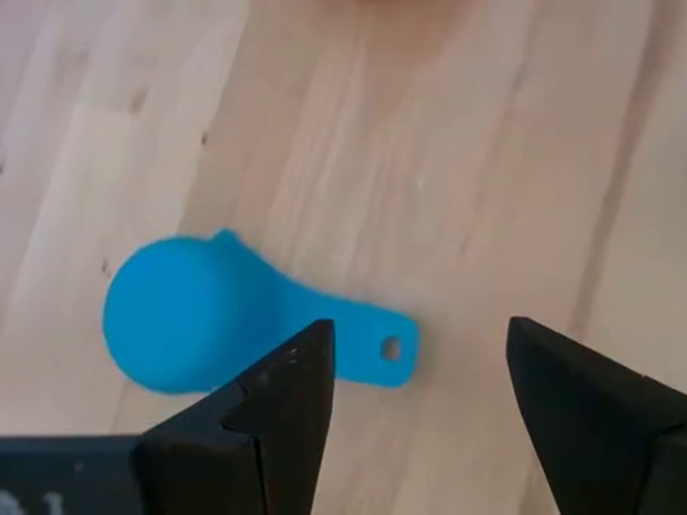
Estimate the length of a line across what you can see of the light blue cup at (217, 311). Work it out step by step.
Actual span ≈ 10.9 cm
Endpoints: (103, 314), (375, 307)
Span in the image = sqrt((375 - 103)^2 + (314 - 307)^2) = 272 px
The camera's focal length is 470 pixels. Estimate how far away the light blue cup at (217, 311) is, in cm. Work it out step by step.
Depth = focal length * actual span / span in the image = 470 * 10.9 / 272 = 18.8 cm
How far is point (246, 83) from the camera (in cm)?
23.1
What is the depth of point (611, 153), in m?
0.186
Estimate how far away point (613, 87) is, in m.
0.189
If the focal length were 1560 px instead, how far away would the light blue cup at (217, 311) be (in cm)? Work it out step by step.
Depth = focal length * actual span / span in the image = 1560 * 10.9 / 272 = 62.5 cm
